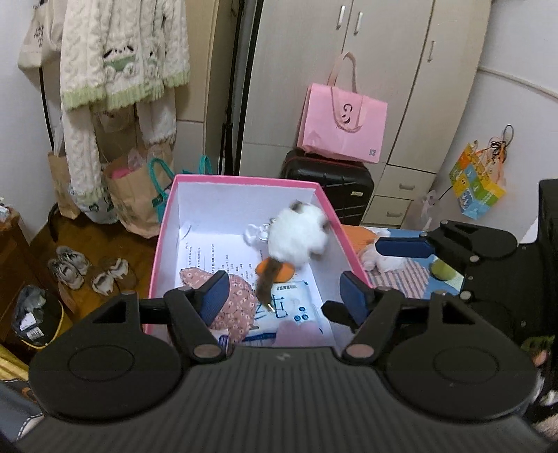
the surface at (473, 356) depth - 1.9 inches
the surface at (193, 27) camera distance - 31.8 inches
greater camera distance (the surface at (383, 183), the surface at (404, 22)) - the surface at (383, 183)
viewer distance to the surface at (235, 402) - 1.7 inches
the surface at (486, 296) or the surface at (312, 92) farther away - the surface at (312, 92)
